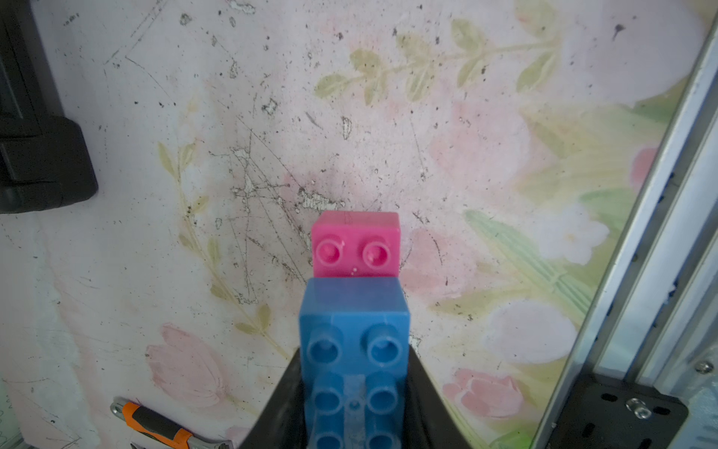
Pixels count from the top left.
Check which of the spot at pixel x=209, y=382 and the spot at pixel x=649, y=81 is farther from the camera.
the spot at pixel x=209, y=382
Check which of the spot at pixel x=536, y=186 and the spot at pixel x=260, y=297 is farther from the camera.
the spot at pixel x=260, y=297
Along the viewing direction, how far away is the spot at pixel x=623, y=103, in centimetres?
15.7 cm
